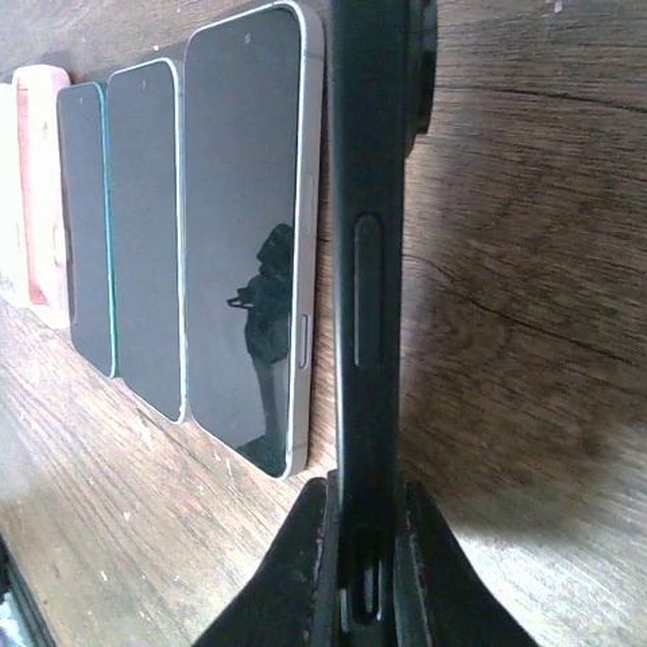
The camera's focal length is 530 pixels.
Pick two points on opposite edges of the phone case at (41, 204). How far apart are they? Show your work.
Real size ≈ 16.1 cm
Edge pixels: (41, 65), (41, 317)
Size in the image = 317 - 65 = 252 px
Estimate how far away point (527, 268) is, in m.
0.114
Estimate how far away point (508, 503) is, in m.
0.124
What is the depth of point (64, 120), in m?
0.280
